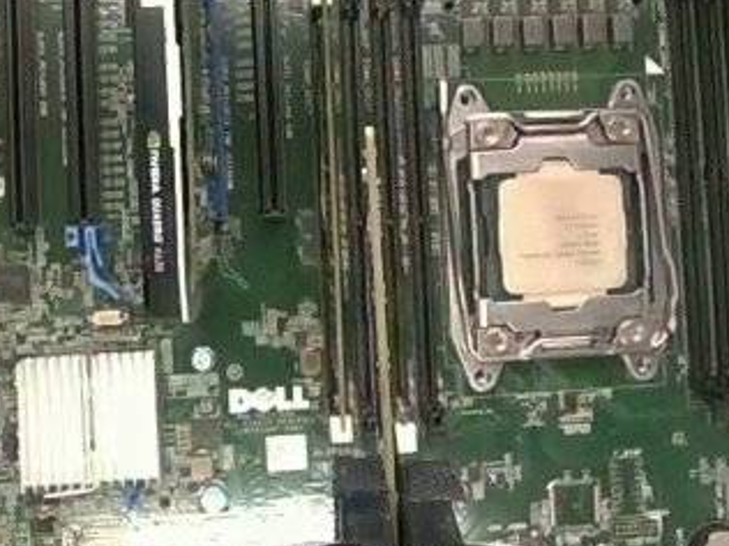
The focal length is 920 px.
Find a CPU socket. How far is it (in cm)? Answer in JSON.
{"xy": [561, 270], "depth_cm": 30.4}
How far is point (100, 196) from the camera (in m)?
0.299
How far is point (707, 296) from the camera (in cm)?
31.3
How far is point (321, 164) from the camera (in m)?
0.306
